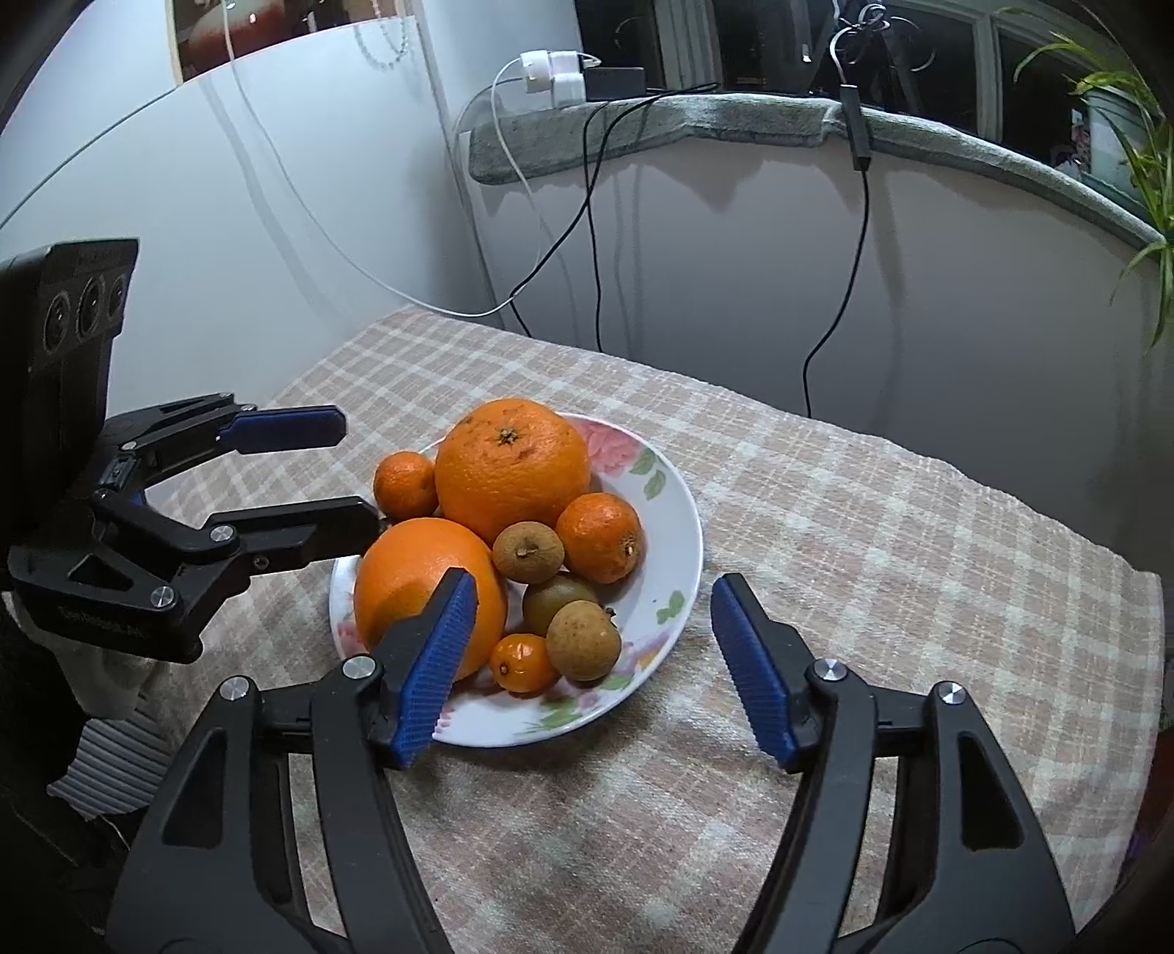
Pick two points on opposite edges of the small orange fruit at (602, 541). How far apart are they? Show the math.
Actual size ≈ 3.9 cm
Edge pixels: (588, 494), (614, 582)
Size in pixels = sqrt((614 - 588)^2 + (582 - 494)^2) = 92 px
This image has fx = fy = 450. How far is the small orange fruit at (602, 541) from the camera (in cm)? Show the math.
Depth = focal length * actual size / size in pixels = 450 * 3.9 / 92 = 19.1 cm
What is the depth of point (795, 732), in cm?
6.3
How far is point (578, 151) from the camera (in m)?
0.38
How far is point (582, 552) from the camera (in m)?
0.18
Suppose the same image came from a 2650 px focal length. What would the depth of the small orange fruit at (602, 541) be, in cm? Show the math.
Depth = focal length * actual size / size in pixels = 2650 * 3.9 / 92 = 112.3 cm
